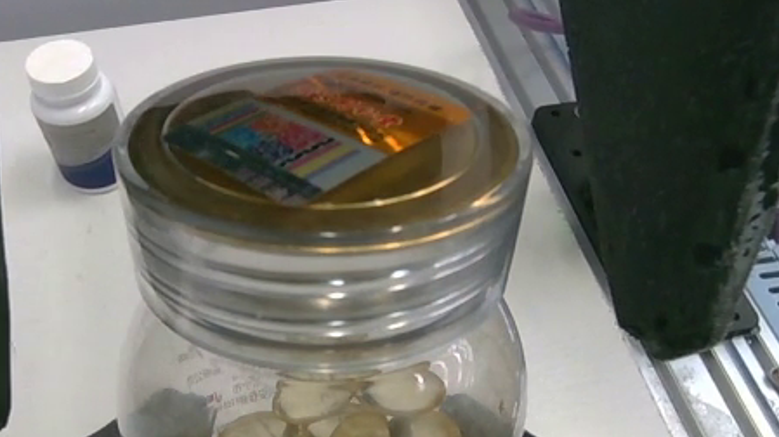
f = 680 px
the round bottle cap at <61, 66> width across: 1.5 in
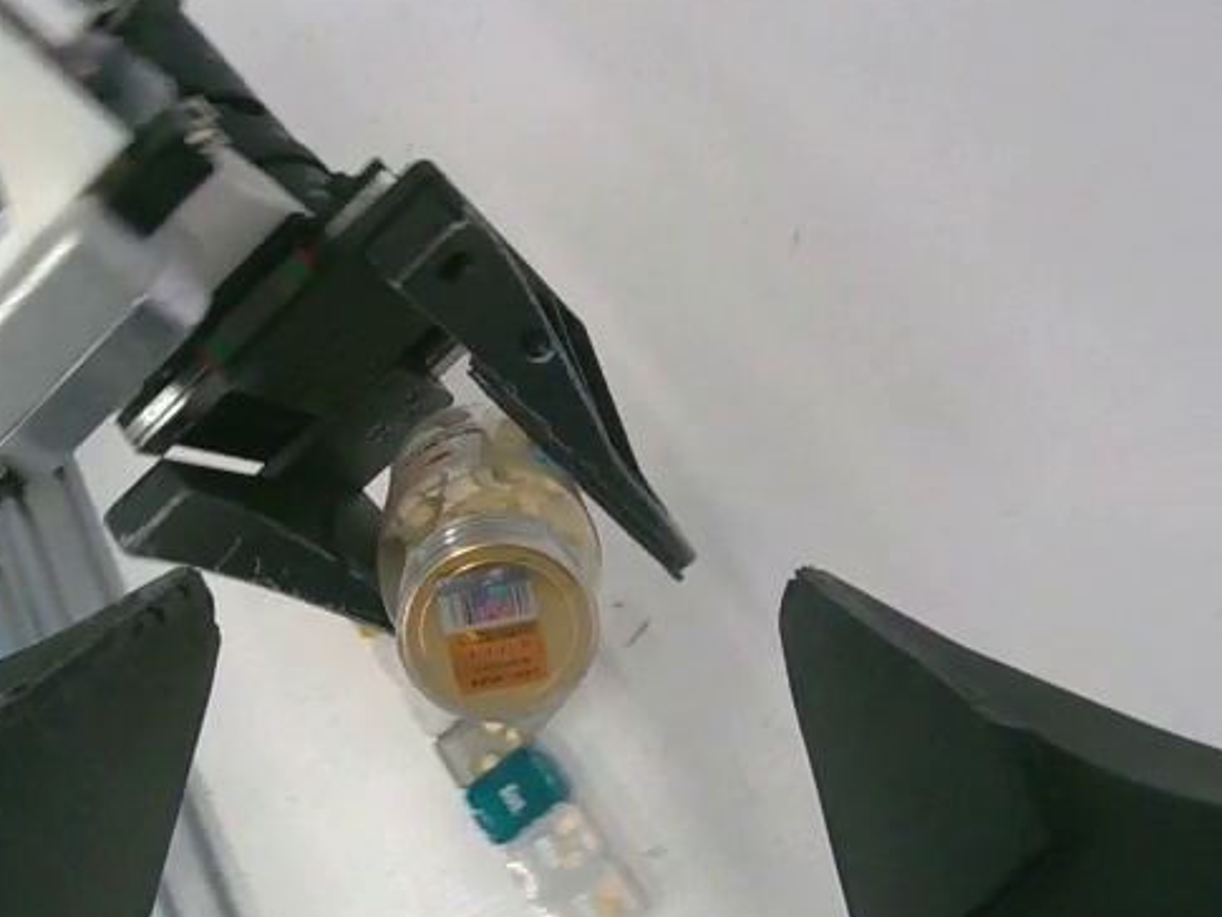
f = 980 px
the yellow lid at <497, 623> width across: 1.5 in
